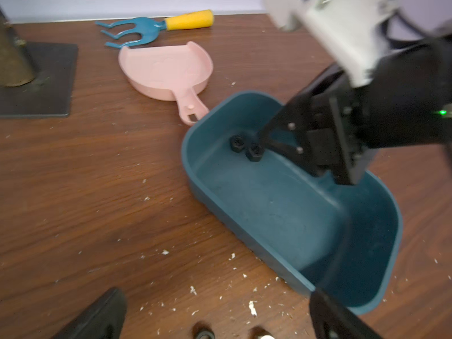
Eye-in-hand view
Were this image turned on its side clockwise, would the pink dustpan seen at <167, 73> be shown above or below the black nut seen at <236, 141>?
Above.
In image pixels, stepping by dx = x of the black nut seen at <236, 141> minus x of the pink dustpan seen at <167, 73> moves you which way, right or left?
Right.
